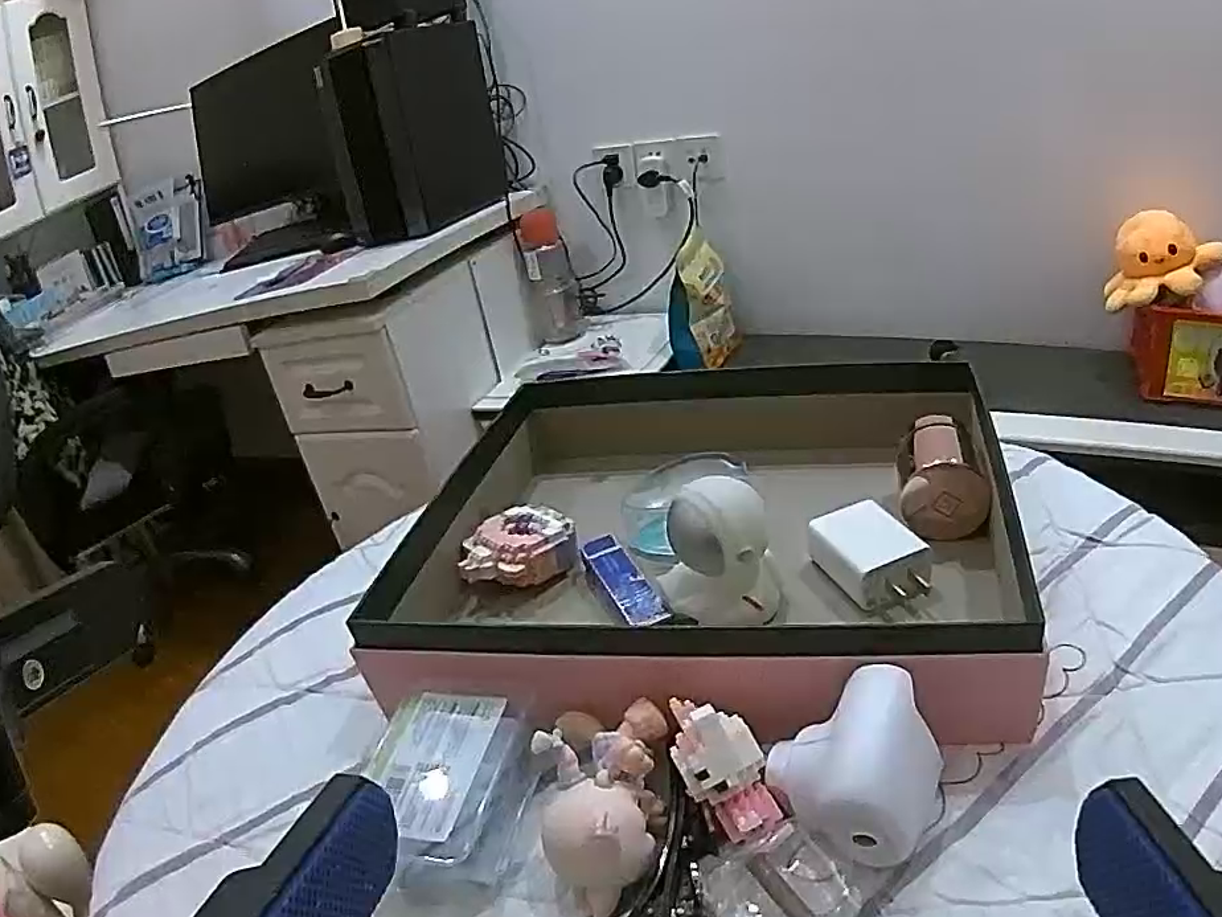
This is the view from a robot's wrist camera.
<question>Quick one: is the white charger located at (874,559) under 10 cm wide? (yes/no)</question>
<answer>yes</answer>
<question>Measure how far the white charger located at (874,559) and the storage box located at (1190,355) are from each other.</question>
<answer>approximately 101.3 cm</answer>
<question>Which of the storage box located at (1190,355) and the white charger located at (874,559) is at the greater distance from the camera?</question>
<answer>the storage box</answer>
